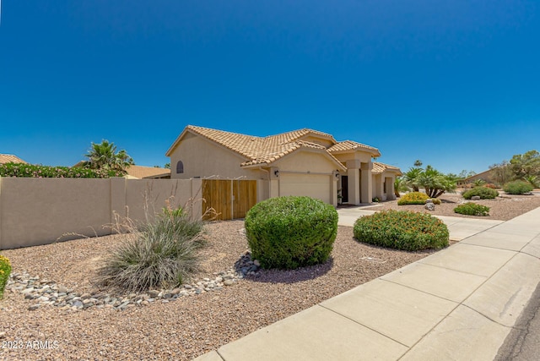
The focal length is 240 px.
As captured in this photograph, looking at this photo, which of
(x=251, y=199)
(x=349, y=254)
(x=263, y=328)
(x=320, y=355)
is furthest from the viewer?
(x=251, y=199)

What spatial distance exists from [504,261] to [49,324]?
8.95m

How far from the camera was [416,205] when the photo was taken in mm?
17844

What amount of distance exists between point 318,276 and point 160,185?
7.68 m

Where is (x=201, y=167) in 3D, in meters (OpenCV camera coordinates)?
(-5.34, -0.98, 18.27)

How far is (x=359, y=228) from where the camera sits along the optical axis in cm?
768

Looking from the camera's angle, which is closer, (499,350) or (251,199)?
(499,350)

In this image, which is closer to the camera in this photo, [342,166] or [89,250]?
[89,250]

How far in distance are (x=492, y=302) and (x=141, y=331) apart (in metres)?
5.27

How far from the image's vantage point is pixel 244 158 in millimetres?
14734

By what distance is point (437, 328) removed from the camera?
9.93 ft

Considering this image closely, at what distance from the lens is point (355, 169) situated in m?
19.8

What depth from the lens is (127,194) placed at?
9023mm

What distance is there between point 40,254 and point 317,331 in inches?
310

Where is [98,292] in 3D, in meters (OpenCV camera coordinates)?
(-3.25, 2.13, 4.45)

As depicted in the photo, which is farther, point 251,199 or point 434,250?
point 251,199

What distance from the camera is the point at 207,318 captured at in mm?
3312

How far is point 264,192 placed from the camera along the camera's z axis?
13648mm

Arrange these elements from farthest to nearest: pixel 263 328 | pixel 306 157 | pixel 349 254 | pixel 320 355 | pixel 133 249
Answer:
pixel 306 157
pixel 349 254
pixel 133 249
pixel 263 328
pixel 320 355

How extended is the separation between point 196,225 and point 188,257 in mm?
1899

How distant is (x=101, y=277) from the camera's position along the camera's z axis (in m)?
4.76

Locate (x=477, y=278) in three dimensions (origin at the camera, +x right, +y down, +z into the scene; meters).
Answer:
(4.08, 1.93, 4.63)

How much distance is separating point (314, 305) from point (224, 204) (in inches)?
341
